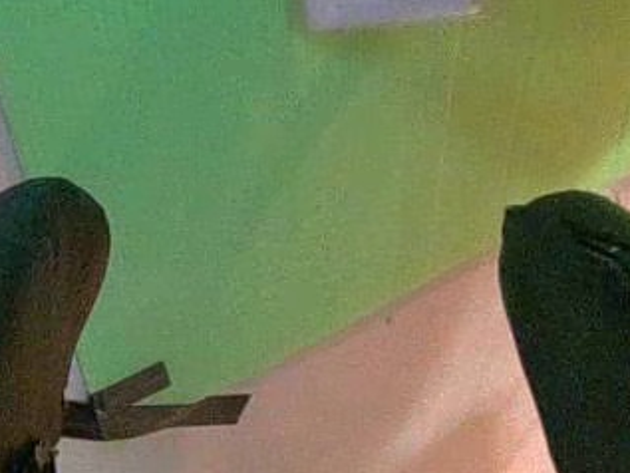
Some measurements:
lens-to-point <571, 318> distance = 3.5 inches
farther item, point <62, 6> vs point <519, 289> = Point <62, 6>
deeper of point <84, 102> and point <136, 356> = Point <136, 356>
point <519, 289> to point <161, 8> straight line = 5.5 inches
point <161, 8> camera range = 8.2 inches
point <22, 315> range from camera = 2.8 inches
